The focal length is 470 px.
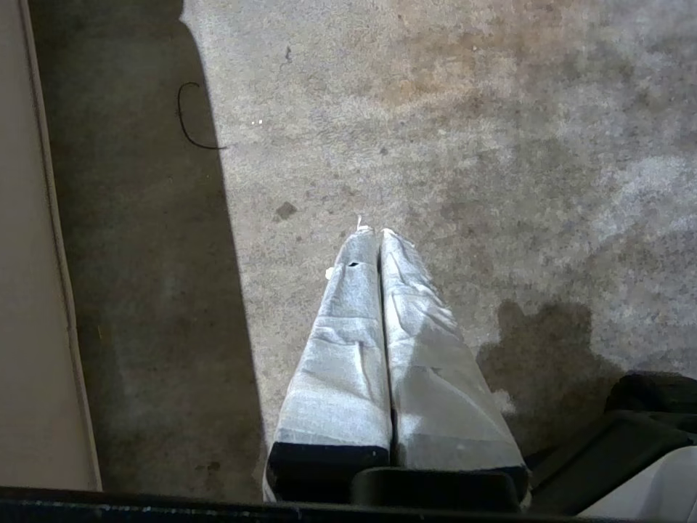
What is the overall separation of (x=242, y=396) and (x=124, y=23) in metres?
0.486

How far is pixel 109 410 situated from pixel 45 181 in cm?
29.8

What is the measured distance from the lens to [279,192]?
57.2cm

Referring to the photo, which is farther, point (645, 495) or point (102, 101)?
point (102, 101)

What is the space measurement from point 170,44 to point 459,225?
42.0 cm

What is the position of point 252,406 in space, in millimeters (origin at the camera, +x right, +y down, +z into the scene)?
(-118, 178, 566)

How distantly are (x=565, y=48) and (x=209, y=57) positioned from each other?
0.431 metres

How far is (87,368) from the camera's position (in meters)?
0.562

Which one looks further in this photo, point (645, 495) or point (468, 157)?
point (468, 157)

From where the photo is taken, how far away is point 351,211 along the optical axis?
1.873 ft

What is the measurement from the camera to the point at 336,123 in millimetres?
573

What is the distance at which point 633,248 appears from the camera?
567mm

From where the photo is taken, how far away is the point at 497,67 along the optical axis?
0.572m

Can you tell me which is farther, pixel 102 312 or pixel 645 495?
pixel 102 312

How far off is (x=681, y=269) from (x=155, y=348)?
641mm

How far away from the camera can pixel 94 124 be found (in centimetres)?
57.2

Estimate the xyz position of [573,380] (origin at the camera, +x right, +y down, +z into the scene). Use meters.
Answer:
(0.269, 0.144, 0.566)

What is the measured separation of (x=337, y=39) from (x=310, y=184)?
0.591ft

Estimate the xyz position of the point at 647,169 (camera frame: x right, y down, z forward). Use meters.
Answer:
(0.356, -0.109, 0.568)

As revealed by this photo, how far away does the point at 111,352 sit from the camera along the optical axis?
565mm

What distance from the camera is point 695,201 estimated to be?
1.861 feet
